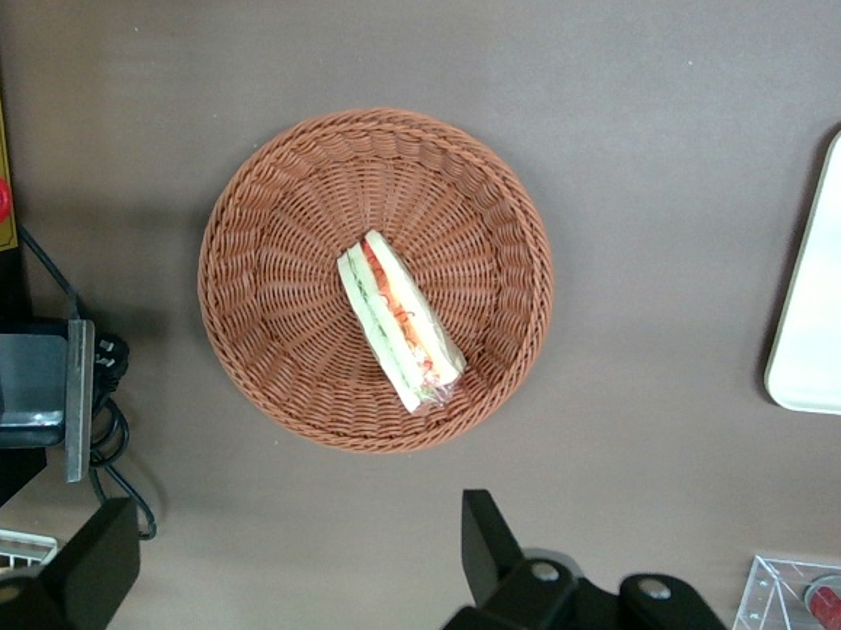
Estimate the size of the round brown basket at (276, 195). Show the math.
Actual span ≈ 29.1 cm
Edge pixels: (198, 280), (552, 280)
Span in the image = 552 − 198 = 354 px
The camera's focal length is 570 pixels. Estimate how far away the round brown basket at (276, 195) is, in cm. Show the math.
Distance = focal length × actual span ÷ span in the image = 570 × 29.1 ÷ 354 = 46.9 cm
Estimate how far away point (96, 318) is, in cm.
54.3
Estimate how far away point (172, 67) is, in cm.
48.2
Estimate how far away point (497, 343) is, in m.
0.497
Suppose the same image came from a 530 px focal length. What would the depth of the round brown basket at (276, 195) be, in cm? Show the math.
Distance = focal length × actual span ÷ span in the image = 530 × 29.1 ÷ 354 = 43.6 cm
